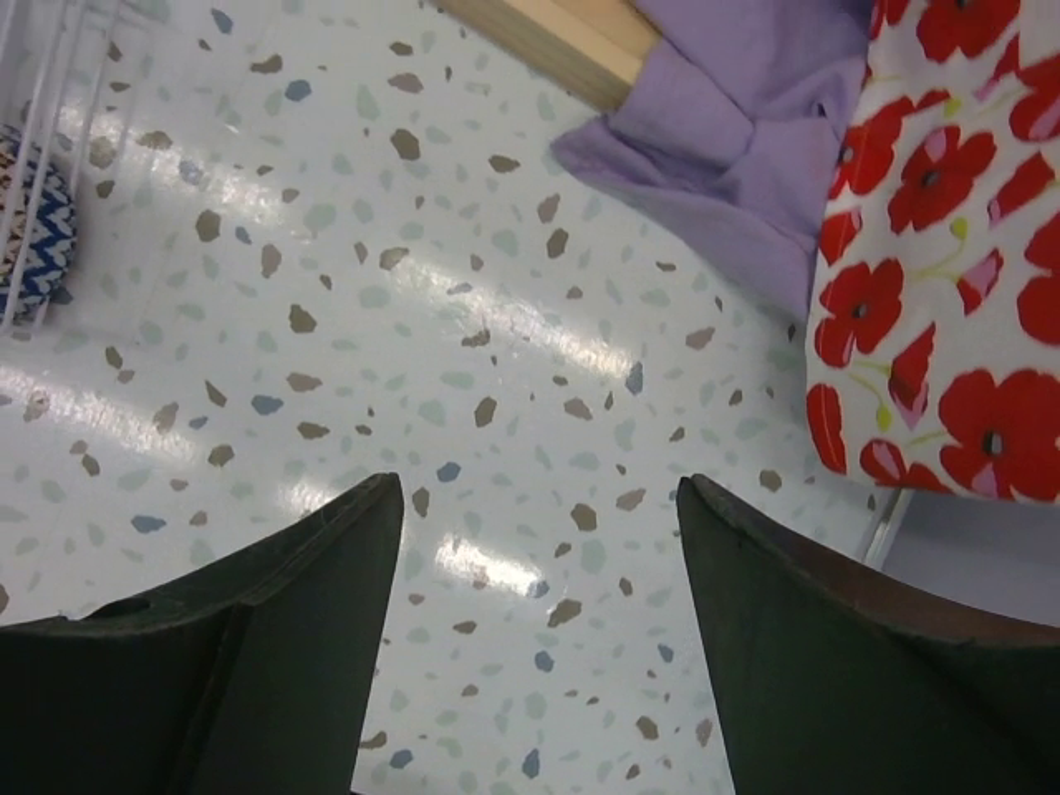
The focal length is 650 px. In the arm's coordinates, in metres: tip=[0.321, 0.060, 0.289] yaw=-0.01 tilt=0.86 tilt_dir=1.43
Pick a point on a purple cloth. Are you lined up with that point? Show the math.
Purple cloth: pixel (722, 141)
Going straight down, the gripper lands at: (476, 423)
Gap right in the picture ≈ 0.142 m
Gap up in the picture ≈ 0.167 m
Picture right, in the arm's axes = (cos(yaw), sin(yaw)) = (cos(-0.01), sin(-0.01)) = (1.000, -0.010)
Picture up, in the arm's axes = (-sin(yaw), cos(yaw)) = (0.010, 1.000)
Move = gap right * picture right + gap up * picture up = 0.142 * (1.000, -0.010) + 0.167 * (0.010, 1.000) = (0.144, 0.166) m
New position = tip + move = (0.321, 0.060) + (0.144, 0.166) = (0.465, 0.226) m
Distance to move = sqrt(0.144^2 + 0.166^2) = 0.220 m
Lined up (within 0.02 m)? 0.220 >= 0.02, so no
